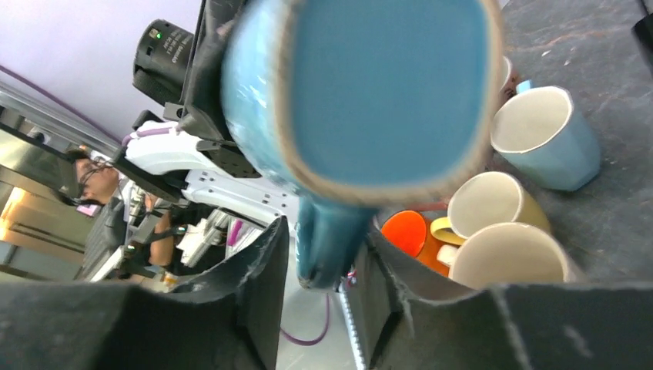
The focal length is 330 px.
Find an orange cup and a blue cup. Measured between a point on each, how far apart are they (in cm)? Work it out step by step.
Orange cup: pixel (404, 229), depth: about 44.4 cm
Blue cup: pixel (543, 139), depth: about 32.8 cm
Gap in the image plane: about 15.2 cm
Depth gap = 44.4 - 32.8 = 11.6 cm
Straight-line distance = sqrt(gap in the image plane^2 + depth gap^2) = sqrt(15.2^2 + 11.6^2) = 19.1 cm
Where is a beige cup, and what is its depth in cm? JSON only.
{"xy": [510, 253], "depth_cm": 29.4}
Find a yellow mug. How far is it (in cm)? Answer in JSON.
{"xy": [490, 200], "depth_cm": 36.7}
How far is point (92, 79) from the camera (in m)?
0.653
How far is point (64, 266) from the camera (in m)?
3.455
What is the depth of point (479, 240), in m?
0.294
